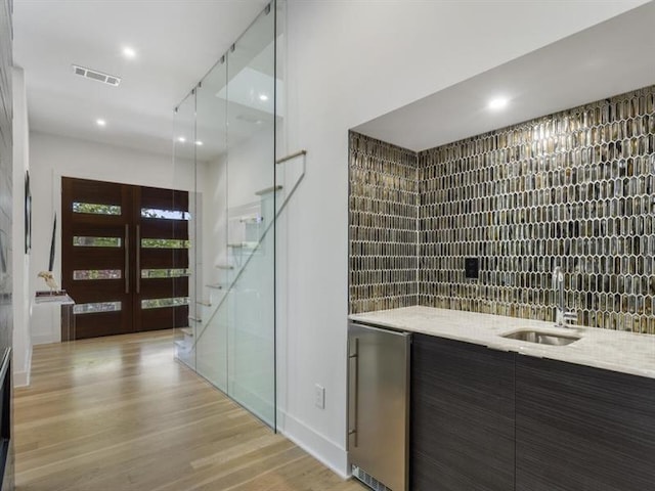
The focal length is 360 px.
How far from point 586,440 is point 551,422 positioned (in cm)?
11

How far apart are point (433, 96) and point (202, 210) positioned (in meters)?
2.96

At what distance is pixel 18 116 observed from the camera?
11.8ft

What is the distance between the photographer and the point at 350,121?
217cm

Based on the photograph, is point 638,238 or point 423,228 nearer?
point 638,238

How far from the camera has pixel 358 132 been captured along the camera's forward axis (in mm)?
2217

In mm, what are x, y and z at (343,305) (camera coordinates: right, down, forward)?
(97, 367, 2195)

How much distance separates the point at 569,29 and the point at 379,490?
2.32 meters

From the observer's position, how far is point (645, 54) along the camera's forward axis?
1.38 metres

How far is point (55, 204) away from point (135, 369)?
3166 mm

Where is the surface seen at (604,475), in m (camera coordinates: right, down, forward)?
(0.93, 0.77, 1.20)

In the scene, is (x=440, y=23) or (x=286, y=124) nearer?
(x=440, y=23)

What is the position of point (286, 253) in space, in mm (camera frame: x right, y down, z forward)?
(-315, 58, 2727)

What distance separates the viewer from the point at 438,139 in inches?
92.7

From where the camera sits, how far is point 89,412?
117 inches

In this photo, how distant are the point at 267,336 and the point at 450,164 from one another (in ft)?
6.17

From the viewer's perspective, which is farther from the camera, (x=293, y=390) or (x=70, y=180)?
(x=70, y=180)

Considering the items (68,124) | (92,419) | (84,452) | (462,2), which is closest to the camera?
(462,2)

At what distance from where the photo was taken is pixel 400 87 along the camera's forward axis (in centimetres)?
186

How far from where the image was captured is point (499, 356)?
1.48 m

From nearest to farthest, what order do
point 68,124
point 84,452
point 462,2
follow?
point 462,2, point 84,452, point 68,124

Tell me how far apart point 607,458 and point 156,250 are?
6.51 meters

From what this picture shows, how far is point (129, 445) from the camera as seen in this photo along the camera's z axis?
97.0 inches
